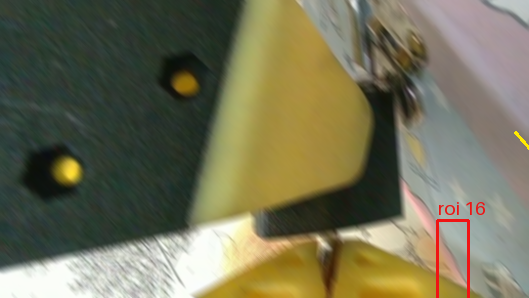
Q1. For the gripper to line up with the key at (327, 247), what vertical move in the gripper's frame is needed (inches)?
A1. 0.4 inches up

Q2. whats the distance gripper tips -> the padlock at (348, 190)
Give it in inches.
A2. 1.0 inches

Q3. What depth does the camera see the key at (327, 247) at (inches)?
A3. 3.3 inches

